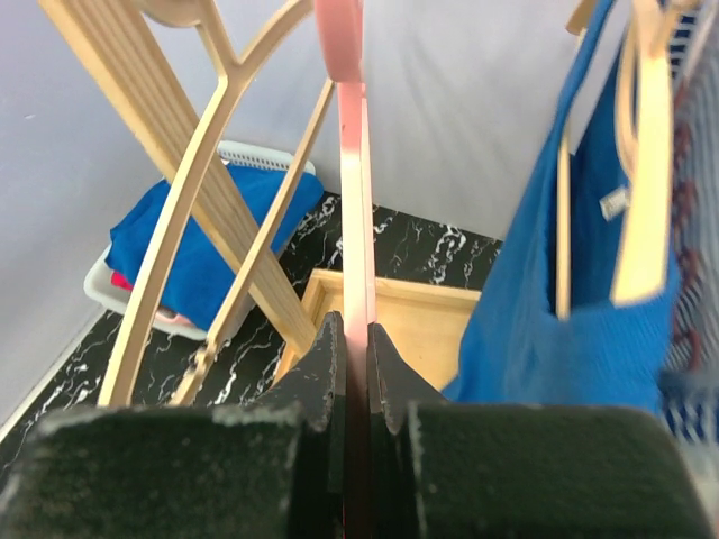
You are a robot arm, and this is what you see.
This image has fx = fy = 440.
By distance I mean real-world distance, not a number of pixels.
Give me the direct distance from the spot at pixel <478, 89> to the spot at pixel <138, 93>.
Approximately 15.0 inches.
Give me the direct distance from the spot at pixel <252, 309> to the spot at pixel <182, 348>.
Approximately 5.0 inches.
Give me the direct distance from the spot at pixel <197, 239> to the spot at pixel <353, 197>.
Approximately 22.7 inches.
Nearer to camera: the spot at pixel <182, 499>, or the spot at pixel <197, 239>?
The spot at pixel <182, 499>.
